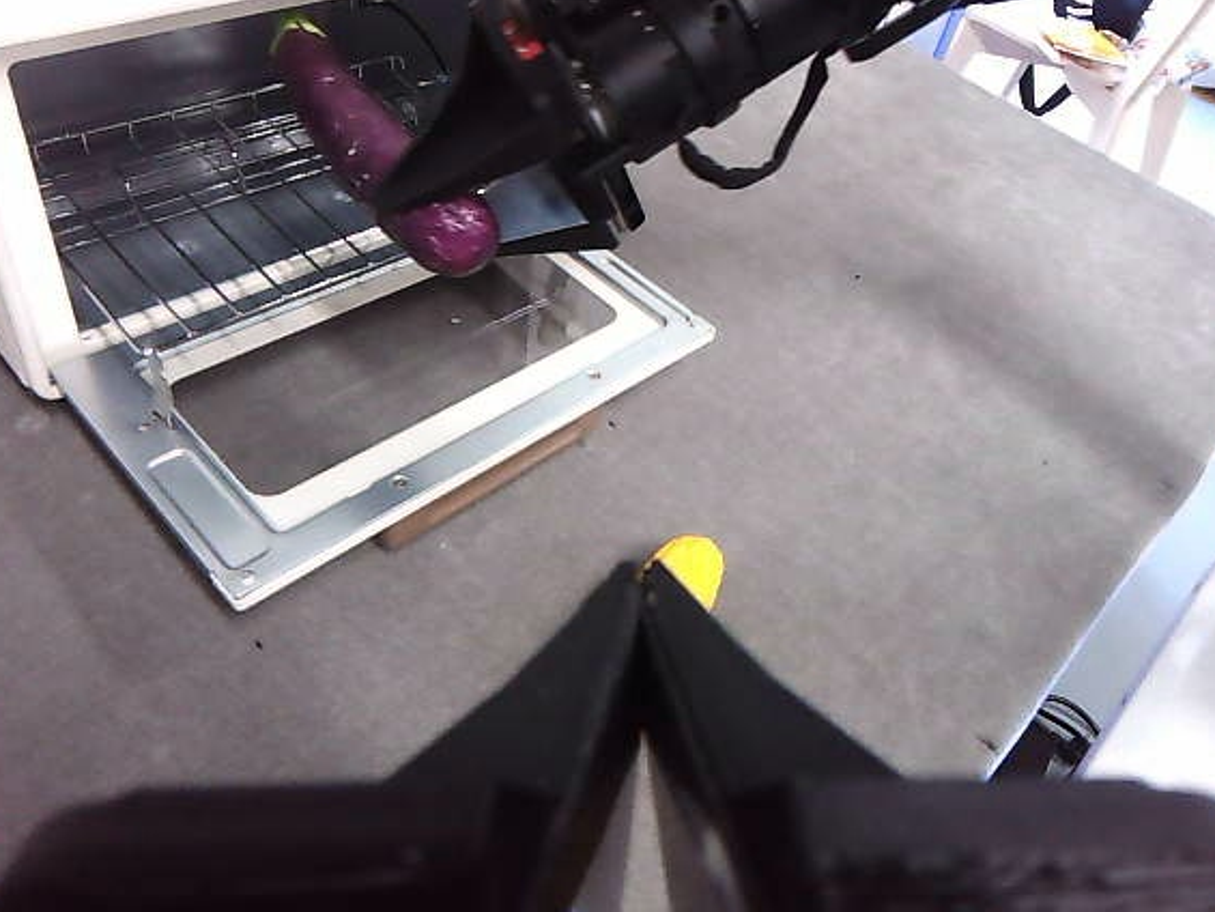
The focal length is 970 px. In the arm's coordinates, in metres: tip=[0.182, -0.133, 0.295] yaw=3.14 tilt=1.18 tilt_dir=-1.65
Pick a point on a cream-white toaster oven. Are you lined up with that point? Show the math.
Cream-white toaster oven: at (3, 203)
Spot straight below the gripper: below the image
Gap right in the image ≈ -0.226 m
Gap up in the image ≈ 0.261 m
Image right, in the arm's axes = (cos(yaw), sin(yaw)) = (cos(3.14), sin(3.14)) = (-1.000, 0.002)
Image up, in the arm's axes = (-sin(yaw), cos(yaw)) = (-0.002, -1.000)
Move = gap right × image right + gap up × image up = -0.226 × (-1.000, 0.002) + 0.261 × (-0.002, -1.000) = (0.225, -0.261) m
Goal = tip + move = (0.182, -0.133) + (0.225, -0.261) = (0.407, -0.394) m
Length of the move = √(0.225² + (-0.261)²) = 0.345 m
Lined up (within 0.02 m)? 0.345 ≥ 0.02, so no
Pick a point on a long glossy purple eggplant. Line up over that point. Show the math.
Long glossy purple eggplant: at (375, 151)
Spot straight below the gripper: below the image
Gap right in the image ≈ -0.093 m
Gap up in the image ≈ 0.309 m
Image right, in the arm's axes = (cos(yaw), sin(yaw)) = (cos(3.14), sin(3.14)) = (-1.000, 0.002)
Image up, in the arm's axes = (-sin(yaw), cos(yaw)) = (-0.002, -1.000)
Move = gap right × image right + gap up × image up = -0.093 × (-1.000, 0.002) + 0.309 × (-0.002, -1.000) = (0.092, -0.309) m
Goal = tip + move = (0.182, -0.133) + (0.092, -0.309) = (0.274, -0.442) m
Length of the move = √(0.092² + (-0.309)²) = 0.322 m
Lined up before moving (within 0.02 m)? 0.322 ≥ 0.02, so no
